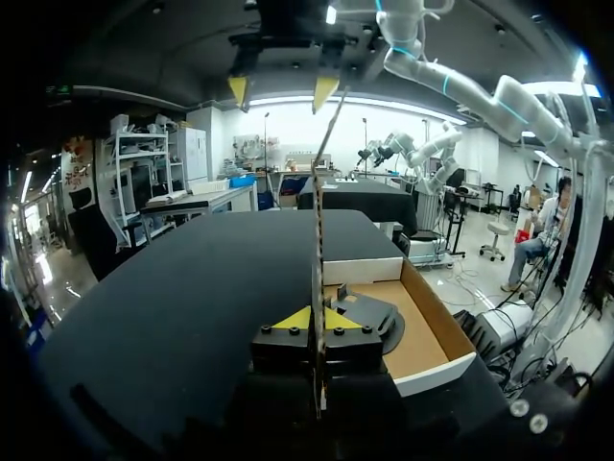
how far apart the spot at (x=222, y=262) and the spot at (x=335, y=99)
(in inches)
187.1 inches
what is distance between the spot at (x=304, y=198) and the spot at (x=420, y=95)
(in inches)
176.7 inches
What is the distance between the spot at (x=245, y=316) and the spot at (x=247, y=253), measured point to point? (in inches)
8.1 inches
